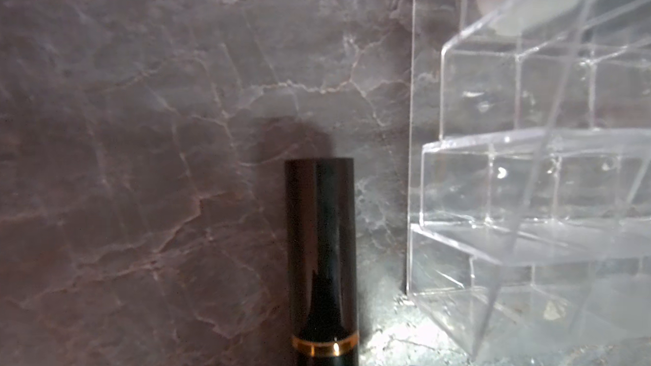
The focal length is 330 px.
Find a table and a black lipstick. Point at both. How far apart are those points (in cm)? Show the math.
Table: at (63, 161), depth ≈ 9.0 cm
Black lipstick: at (323, 272), depth ≈ 8.8 cm
Difference across the image ≈ 7.6 cm
Depth difference = 9.0 - 8.8 = 0.2 cm
Straight-line distance = √(difference across the image² + depth difference²) = √(7.6² + 0.2²) = 7.6 cm
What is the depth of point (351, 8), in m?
0.100
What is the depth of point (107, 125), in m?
0.091
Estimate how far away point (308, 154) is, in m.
0.102
